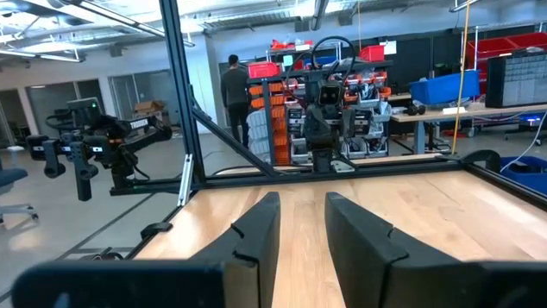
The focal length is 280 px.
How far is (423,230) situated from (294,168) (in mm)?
410

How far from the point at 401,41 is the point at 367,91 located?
2.163m

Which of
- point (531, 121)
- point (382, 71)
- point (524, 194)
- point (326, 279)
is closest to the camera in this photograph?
point (326, 279)

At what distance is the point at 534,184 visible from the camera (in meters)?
2.095

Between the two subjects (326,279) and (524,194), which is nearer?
(326,279)

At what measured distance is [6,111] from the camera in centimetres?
475.8

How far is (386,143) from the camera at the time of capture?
219.5cm

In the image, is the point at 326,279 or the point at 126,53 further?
the point at 126,53

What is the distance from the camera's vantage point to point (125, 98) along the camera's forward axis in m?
5.090

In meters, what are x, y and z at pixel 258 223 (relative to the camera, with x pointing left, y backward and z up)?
(0.004, -0.077, -0.019)

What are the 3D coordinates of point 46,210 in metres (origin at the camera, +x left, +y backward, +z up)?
(2.543, -3.105, -0.637)

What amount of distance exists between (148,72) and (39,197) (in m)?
2.620

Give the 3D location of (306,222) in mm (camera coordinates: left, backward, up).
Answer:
(-64, -539, -131)

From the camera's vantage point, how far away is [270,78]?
2501 millimetres

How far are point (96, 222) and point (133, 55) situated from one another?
3.481 meters

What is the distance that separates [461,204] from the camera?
0.537 meters

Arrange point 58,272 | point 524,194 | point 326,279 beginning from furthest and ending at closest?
1. point 524,194
2. point 326,279
3. point 58,272

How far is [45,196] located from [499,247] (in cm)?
465.3

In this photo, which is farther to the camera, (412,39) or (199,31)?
(199,31)

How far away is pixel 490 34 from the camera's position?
4001mm

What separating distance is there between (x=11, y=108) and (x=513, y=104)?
6.840 meters

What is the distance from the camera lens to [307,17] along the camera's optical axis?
4820 millimetres

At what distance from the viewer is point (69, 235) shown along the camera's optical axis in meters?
2.450
